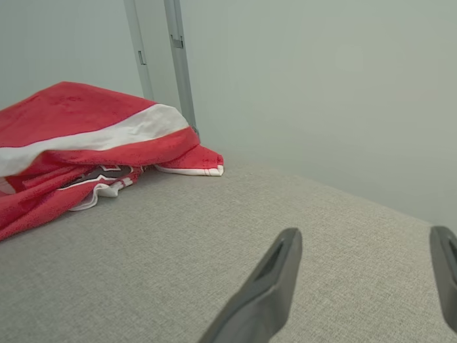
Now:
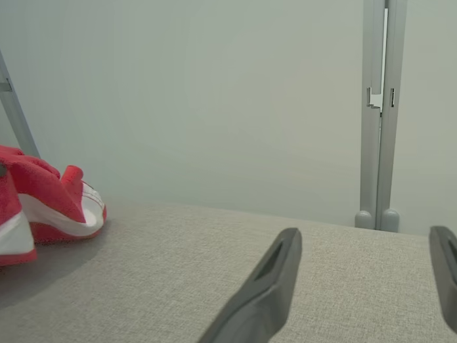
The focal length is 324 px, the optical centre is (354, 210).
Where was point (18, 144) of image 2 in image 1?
[178, 100]
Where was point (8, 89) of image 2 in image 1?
[180, 46]
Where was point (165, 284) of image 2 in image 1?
[317, 272]
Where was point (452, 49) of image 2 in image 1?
out of view
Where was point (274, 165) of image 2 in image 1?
[406, 159]
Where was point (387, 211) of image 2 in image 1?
out of view
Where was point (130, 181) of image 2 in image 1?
[264, 147]
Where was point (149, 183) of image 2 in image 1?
[280, 153]
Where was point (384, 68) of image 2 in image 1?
out of view
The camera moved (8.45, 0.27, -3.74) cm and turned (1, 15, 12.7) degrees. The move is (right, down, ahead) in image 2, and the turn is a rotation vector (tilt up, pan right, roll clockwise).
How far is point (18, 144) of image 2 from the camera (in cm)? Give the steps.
Match in image 1: (178, 100)
Lens distortion: too large to triangulate
Depth ≈ 82.3 cm
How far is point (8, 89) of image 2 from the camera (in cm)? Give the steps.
Match in image 1: (180, 46)
Lens distortion: too large to triangulate
Depth ≈ 77.3 cm
